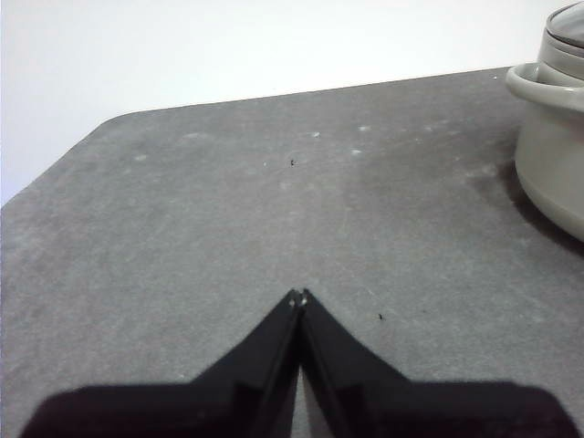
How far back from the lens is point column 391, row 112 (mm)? Maybe 583 mm.
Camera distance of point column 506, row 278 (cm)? Its depth is about 28.8 cm.
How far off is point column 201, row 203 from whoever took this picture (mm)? I'd say 436 mm.
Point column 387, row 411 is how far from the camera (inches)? Approximately 2.1 in.
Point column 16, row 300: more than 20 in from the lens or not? no
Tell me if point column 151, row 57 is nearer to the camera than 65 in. yes
